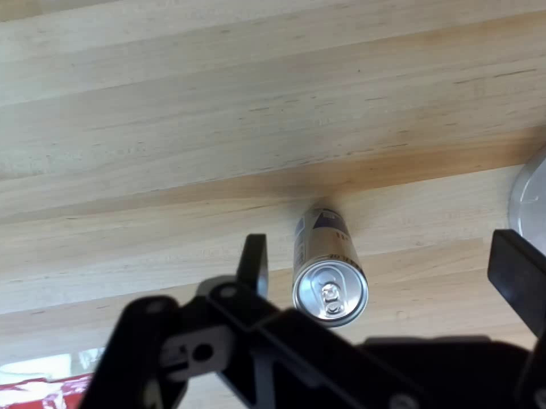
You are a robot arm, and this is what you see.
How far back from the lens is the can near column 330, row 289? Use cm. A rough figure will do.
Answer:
Its depth is about 28 cm.
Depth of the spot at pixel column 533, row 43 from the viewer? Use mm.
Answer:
The spot at pixel column 533, row 43 sits about 348 mm away.
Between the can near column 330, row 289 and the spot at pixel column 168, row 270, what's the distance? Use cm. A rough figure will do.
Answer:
I get 20 cm.
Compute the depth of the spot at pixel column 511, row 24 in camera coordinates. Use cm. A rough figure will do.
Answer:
The spot at pixel column 511, row 24 sits about 35 cm away.
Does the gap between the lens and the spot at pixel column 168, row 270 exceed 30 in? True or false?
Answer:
False
